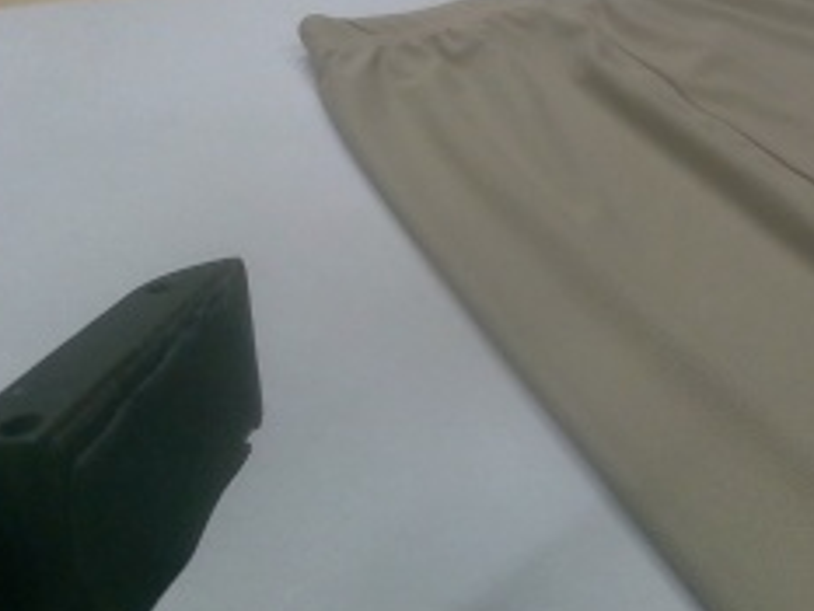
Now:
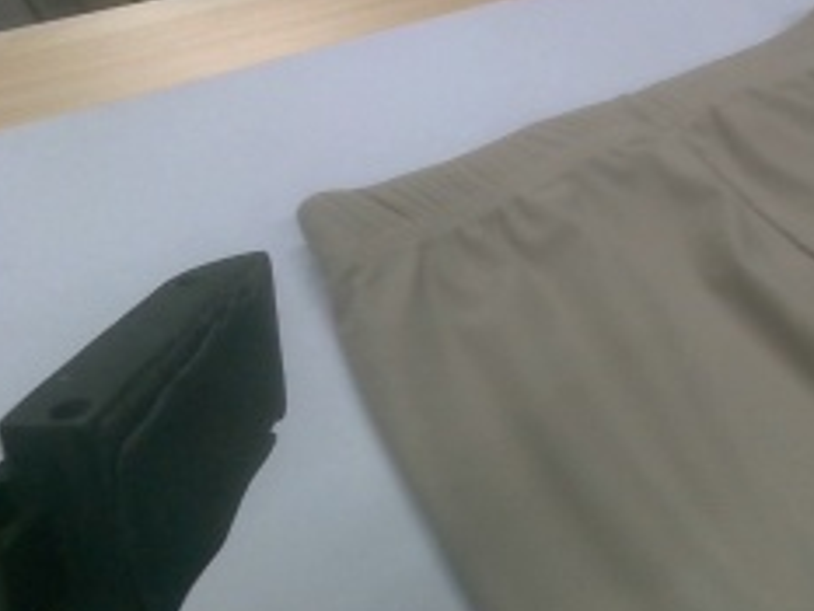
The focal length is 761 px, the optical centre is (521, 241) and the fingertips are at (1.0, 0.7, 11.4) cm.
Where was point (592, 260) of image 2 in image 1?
[493, 61]
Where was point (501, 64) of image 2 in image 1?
out of view
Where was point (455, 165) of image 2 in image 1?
[409, 13]
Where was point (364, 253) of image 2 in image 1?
[339, 45]
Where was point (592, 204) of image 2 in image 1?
[499, 35]
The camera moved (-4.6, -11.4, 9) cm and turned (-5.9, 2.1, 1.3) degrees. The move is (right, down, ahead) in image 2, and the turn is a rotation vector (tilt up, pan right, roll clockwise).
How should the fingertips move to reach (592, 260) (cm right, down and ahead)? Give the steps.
In image 1: (493, 61)
Lens distortion: small
With the camera's turn undone = (493, 61) rotated by (5.9, -2.1, -1.3) degrees = (459, -24)
Shift in y = -24 - 260 = -284 px
Pixels from centre = -24 - 241 = -265 px
Depth = (focal length * move down - pixels from centre * move ahead) / shift = (761 * (-11.4) - (-265) * 9) / (-284) = (-8675.4 - (-2385)) / (-284) = -6290.4 / (-284) = 22.1 cm
Right of the camera = (x - centre x) * depth / focal length = (592 - 521) * 22.1 / 761 = 2.1 cm
Down from the camera = (y - centre y) * depth / focal length = (260 - 241) * 22.1 / 761 = 0.6 cm
Offset = (right, down, depth) - fingertips = (2.1, 0.6, 22.1) - (1.0, 0.7, 11.4) = (1.1, -0.1, 10.7) cm
Between the fingers? no
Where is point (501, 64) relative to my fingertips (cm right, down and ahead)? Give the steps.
In image 1: out of view, so can't triangulate
Depth: about 28.9 cm
Right of the camera = (x - centre x) * depth / focal length = (501 - 521) * 28.9 / 761 = -0.8 cm
Down from the camera = (y - centre y) * depth / focal length = (64 - 241) * 28.9 / 761 = -6.7 cm
Offset = (right, down, depth) - fingertips = (-0.8, -6.7, 28.9) - (1.0, 0.7, 11.4) = (-1.8, -7.4, 17.5) cm
Between the fingers? no
